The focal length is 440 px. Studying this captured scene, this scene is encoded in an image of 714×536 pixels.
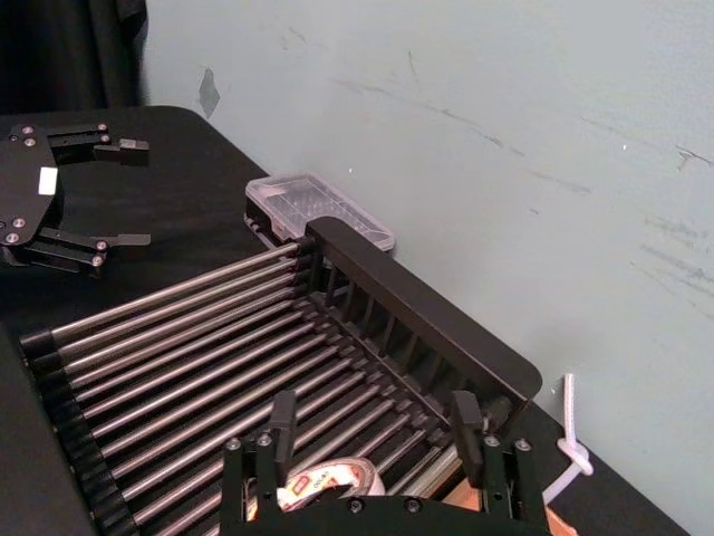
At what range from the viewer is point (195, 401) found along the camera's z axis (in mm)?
306

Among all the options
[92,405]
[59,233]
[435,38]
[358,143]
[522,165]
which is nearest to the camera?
[59,233]

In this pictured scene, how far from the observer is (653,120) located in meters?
0.262

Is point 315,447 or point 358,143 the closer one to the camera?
point 315,447

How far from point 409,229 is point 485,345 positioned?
0.183m

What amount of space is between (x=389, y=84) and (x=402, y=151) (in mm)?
63

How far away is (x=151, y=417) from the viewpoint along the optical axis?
300 millimetres

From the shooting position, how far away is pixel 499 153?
13.60 inches

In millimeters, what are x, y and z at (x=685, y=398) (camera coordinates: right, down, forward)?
(217, 82, 290)

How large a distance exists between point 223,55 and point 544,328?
1.896ft

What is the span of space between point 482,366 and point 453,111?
215 mm

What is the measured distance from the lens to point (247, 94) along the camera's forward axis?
617mm

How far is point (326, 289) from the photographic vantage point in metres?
0.412

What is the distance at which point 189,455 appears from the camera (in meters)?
0.275

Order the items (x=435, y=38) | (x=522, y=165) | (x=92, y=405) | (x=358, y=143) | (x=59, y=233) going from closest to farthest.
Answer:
(x=59, y=233)
(x=92, y=405)
(x=522, y=165)
(x=435, y=38)
(x=358, y=143)

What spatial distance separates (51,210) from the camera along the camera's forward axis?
26.1 centimetres

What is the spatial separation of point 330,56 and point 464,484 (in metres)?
0.422

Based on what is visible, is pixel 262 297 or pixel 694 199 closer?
pixel 694 199

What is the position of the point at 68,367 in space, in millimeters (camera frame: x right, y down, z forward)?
(-181, 58, 271)

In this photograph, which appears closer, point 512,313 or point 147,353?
point 147,353

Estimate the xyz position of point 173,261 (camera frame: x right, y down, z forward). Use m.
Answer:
(-0.185, -0.013, 0.435)

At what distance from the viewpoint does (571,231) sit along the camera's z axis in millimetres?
318

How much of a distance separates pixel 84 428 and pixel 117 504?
0.057 metres
